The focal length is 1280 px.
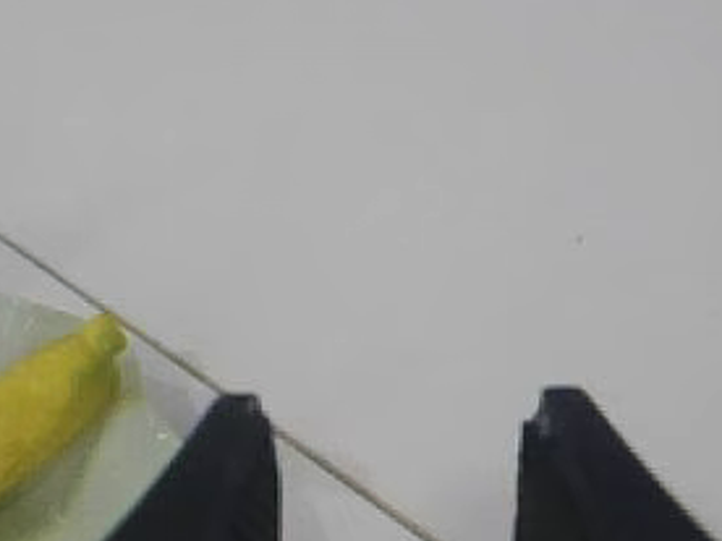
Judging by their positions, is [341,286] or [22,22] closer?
[341,286]

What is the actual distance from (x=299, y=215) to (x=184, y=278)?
0.063 meters

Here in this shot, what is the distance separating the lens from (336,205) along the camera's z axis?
60.2 cm

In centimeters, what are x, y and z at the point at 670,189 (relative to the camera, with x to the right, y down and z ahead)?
(14.7, -3.8, 60.2)

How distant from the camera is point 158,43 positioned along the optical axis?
712mm

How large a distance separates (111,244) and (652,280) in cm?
24.3

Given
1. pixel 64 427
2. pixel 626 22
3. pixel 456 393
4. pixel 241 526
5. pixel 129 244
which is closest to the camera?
pixel 241 526

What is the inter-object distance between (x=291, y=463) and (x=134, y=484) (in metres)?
0.069

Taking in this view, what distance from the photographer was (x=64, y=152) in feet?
2.106

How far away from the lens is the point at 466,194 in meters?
0.605

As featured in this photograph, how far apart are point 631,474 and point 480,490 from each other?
388 mm

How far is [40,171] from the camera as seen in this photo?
2.074 feet

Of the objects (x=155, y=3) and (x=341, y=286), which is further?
(x=155, y=3)

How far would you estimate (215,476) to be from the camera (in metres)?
0.100

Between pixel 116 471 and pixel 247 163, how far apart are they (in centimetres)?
21.5

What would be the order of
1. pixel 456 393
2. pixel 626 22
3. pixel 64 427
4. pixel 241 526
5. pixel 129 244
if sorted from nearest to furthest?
1. pixel 241 526
2. pixel 64 427
3. pixel 456 393
4. pixel 129 244
5. pixel 626 22

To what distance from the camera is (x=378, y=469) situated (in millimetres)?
491

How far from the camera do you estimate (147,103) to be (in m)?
0.671

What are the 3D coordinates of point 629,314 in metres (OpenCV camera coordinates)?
(0.113, 0.019, 0.542)

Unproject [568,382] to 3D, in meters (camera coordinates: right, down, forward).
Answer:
(0.083, 0.045, 0.518)

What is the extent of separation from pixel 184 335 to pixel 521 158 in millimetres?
190

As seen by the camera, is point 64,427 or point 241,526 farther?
point 64,427

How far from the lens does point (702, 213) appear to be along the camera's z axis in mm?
588
